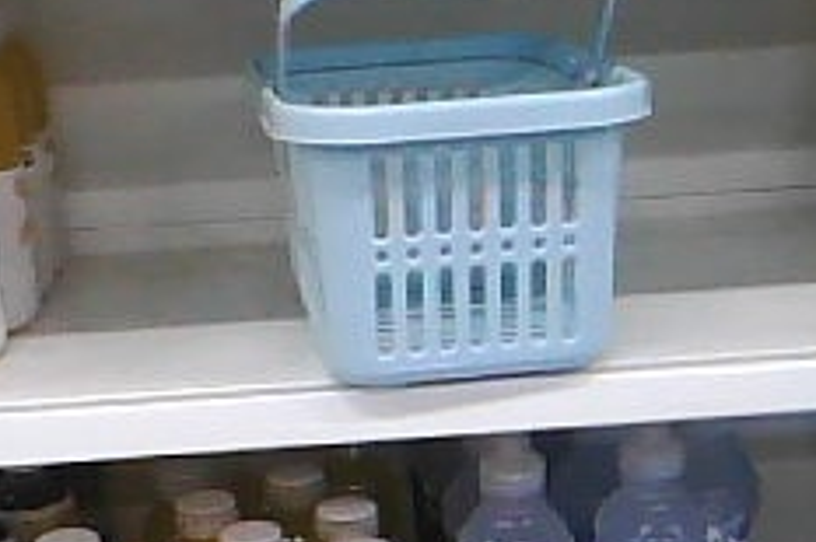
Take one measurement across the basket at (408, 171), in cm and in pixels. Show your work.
Actual span ~ 16.8 cm
Opposite edges: (290, 181), (618, 156)
Span in the image = sqrt((618 - 290)**2 + (181 - 156)**2) = 329 px
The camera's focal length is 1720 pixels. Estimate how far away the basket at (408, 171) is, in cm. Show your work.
Distance from the camera = focal length * actual span / span in the image = 1720 * 16.8 / 329 = 87.8 cm
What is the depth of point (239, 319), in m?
1.062
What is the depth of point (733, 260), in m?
1.141
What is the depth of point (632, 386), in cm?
94.0
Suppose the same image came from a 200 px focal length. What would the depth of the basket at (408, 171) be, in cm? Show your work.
Distance from the camera = focal length * actual span / span in the image = 200 * 16.8 / 329 = 10.2 cm
